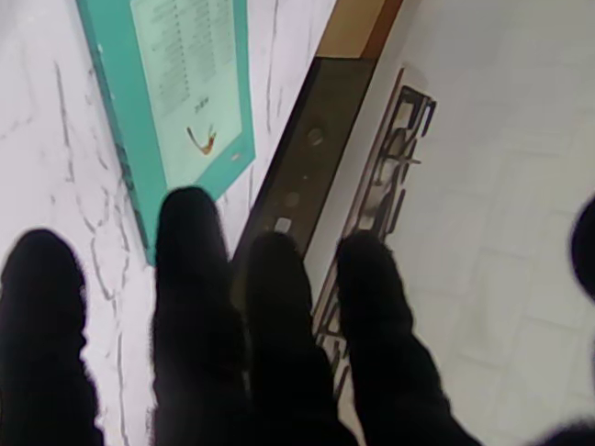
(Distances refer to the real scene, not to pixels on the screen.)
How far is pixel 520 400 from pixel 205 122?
0.421 m

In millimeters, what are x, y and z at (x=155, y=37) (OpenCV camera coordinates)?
(-83, -108, 292)

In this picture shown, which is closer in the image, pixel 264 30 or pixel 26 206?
pixel 26 206

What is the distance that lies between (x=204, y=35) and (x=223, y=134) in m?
0.090

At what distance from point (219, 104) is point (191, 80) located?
56 millimetres

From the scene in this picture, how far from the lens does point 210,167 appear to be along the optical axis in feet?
1.344

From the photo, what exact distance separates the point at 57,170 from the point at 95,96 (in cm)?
4.5

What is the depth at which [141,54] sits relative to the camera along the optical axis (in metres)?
0.281

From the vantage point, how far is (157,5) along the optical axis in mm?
288

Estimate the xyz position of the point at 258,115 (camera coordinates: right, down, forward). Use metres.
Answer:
(-0.040, -0.106, 0.500)

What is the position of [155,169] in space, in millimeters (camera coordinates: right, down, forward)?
(-93, -35, 323)

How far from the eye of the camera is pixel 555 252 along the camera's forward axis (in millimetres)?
596

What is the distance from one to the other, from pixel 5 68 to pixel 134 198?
121mm

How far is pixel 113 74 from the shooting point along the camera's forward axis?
0.261 metres

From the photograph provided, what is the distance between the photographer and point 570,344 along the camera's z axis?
54.4cm

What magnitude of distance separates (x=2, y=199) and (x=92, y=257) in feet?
0.258

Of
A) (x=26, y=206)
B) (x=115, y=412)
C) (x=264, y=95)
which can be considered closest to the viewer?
(x=26, y=206)

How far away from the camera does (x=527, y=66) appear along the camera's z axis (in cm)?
72.2

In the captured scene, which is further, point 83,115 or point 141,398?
point 141,398

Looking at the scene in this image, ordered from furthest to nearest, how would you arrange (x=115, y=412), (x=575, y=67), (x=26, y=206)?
(x=575, y=67) → (x=115, y=412) → (x=26, y=206)

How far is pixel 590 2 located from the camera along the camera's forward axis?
752 mm

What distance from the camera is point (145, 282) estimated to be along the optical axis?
351 millimetres

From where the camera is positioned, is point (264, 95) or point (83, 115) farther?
point (264, 95)
